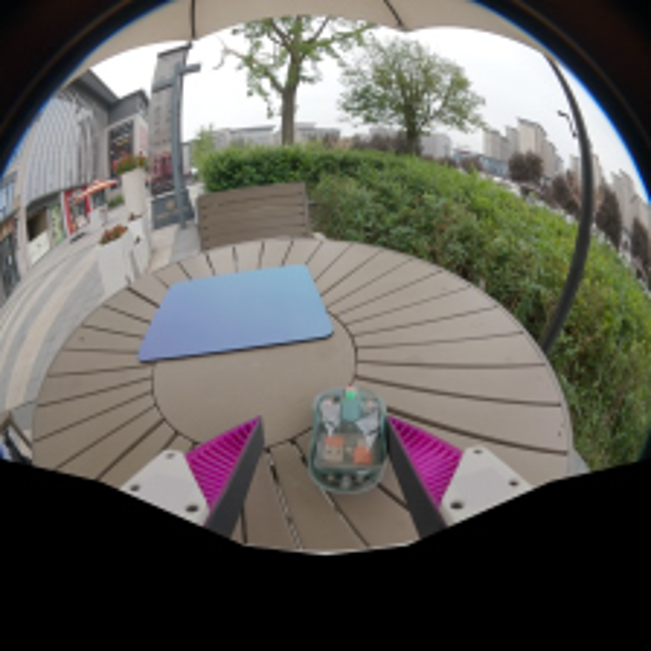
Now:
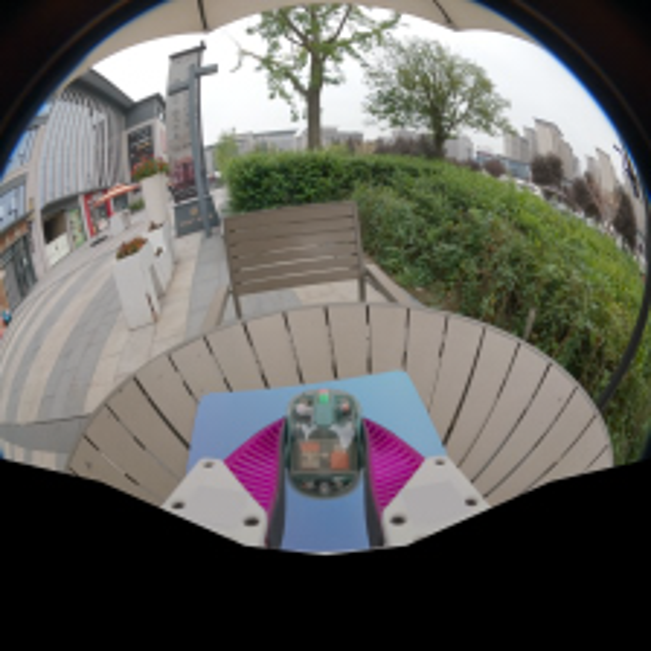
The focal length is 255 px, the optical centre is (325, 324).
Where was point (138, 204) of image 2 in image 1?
[115, 201]
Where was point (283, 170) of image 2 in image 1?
[255, 163]
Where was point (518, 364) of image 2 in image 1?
[406, 267]
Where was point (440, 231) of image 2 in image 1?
[398, 216]
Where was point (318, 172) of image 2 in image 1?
[287, 166]
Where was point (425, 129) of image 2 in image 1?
[398, 126]
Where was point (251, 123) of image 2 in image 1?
[228, 120]
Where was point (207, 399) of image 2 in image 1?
[176, 285]
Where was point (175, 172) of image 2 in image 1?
[154, 167]
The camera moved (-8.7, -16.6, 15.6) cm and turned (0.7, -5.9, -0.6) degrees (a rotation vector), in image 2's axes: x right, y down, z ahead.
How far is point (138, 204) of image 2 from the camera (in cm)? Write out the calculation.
Match in image 1: (115, 201)
Lens distortion: too large to triangulate
Estimated depth ≈ 546.6 cm
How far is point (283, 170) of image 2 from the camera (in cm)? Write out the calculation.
Match in image 1: (255, 163)
Lens distortion: too large to triangulate
Estimated depth ≈ 270.2 cm
